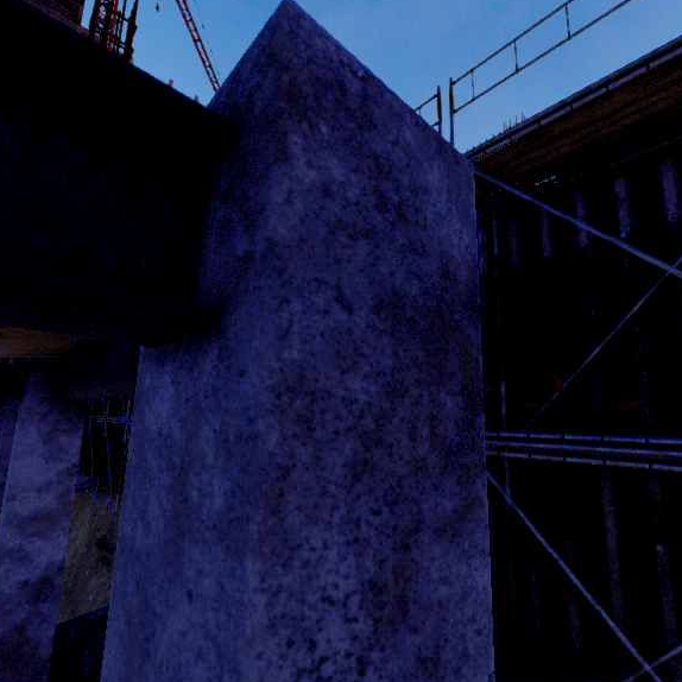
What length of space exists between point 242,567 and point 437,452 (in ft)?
1.41

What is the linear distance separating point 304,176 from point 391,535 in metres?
0.60

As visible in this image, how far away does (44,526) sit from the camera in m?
4.08

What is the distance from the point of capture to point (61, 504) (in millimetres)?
4203

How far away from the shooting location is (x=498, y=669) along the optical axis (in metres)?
4.88

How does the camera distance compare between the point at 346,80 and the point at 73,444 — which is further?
the point at 73,444

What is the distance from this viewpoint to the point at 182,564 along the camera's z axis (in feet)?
1.96

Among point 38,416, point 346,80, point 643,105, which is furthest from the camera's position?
point 643,105

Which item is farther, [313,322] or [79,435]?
[79,435]

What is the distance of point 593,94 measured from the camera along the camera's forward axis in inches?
173

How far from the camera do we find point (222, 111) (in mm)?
778

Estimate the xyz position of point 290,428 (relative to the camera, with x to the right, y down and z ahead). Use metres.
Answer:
(-0.07, 0.12, 0.52)

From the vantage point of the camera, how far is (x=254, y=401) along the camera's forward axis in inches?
20.1

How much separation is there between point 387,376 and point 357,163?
1.28 feet

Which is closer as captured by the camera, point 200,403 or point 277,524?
point 277,524

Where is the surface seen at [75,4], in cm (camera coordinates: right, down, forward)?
(-4711, -5958, 6860)

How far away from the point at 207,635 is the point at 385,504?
315mm

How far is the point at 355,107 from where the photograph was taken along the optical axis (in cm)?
72

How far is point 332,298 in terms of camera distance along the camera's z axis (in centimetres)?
61

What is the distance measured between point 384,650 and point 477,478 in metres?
0.39

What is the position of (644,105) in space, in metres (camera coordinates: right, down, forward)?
(3.65, -2.83, 4.72)

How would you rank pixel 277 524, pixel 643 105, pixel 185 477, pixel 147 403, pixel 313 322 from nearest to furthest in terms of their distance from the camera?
pixel 277 524 < pixel 313 322 < pixel 185 477 < pixel 147 403 < pixel 643 105

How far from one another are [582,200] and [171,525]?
6.91 m
